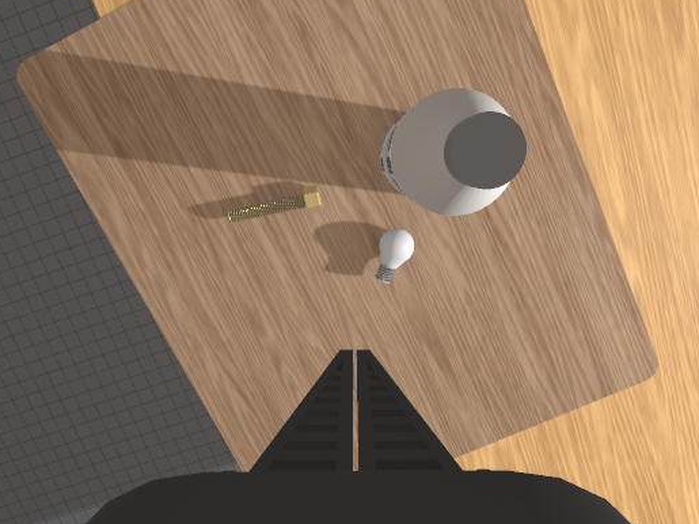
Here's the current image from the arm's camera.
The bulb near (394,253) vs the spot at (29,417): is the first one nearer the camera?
yes
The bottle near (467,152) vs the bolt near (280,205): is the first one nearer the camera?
yes
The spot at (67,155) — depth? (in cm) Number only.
36.3
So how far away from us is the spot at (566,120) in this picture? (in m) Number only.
0.351
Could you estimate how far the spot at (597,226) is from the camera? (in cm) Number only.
37.0
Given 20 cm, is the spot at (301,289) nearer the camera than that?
no
